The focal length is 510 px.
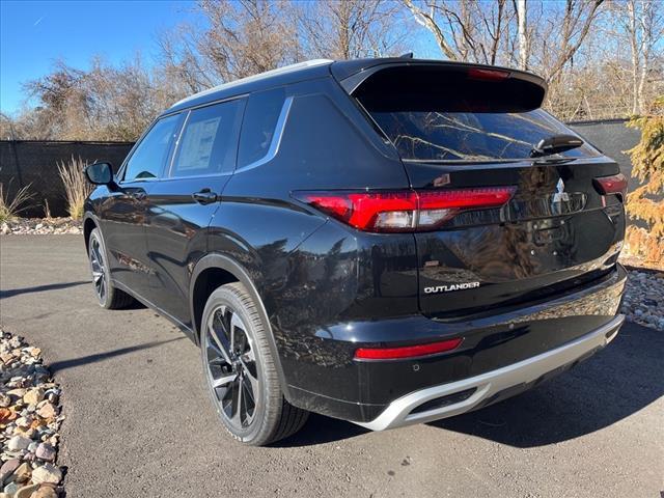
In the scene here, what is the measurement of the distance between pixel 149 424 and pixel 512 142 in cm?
255

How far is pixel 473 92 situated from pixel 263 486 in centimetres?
220

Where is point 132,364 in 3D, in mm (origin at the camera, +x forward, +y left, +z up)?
(3879, 1522, -881)

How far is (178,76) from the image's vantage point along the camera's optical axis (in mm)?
19781

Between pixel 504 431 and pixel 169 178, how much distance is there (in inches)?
104

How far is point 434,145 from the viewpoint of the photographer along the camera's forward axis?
217 cm

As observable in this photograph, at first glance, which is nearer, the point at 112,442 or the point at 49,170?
the point at 112,442

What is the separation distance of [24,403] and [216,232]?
1.90 m

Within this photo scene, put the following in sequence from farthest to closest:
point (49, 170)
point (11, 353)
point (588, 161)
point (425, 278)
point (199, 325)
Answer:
point (49, 170) > point (11, 353) > point (199, 325) > point (588, 161) > point (425, 278)

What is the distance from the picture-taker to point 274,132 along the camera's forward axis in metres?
2.56

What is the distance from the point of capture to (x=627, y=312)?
4672 millimetres

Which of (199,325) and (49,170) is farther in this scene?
(49,170)

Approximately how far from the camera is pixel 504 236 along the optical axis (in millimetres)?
2104

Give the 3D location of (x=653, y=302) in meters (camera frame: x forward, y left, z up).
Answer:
(4.95, -3.12, -0.52)

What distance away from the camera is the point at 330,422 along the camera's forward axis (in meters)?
2.98

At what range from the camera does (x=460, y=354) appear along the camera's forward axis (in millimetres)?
2006

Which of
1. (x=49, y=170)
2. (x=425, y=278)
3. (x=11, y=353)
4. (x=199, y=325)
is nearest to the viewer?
(x=425, y=278)

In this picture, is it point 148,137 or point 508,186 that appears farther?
point 148,137

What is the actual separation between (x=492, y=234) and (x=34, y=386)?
3.30 metres

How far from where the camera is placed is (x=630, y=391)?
3256 millimetres

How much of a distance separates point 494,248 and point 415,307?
426 mm

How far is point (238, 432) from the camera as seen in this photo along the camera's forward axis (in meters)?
2.75

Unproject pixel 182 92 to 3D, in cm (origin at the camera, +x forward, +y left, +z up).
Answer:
(2038, 600, 625)
